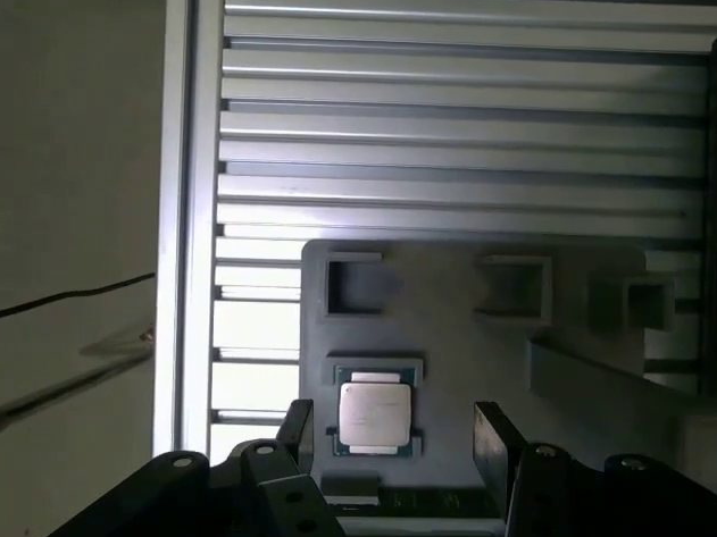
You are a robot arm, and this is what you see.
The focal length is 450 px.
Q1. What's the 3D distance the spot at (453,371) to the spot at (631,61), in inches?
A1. Around 9.0 in, point to point.

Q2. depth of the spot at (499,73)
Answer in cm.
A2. Around 28.8 cm.

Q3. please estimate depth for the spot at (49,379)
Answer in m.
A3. Looks like 1.104 m.

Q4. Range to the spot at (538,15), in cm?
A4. It's about 28.8 cm away.

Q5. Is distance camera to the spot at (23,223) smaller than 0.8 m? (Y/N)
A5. N.

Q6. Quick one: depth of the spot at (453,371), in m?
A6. Maybe 0.279 m.

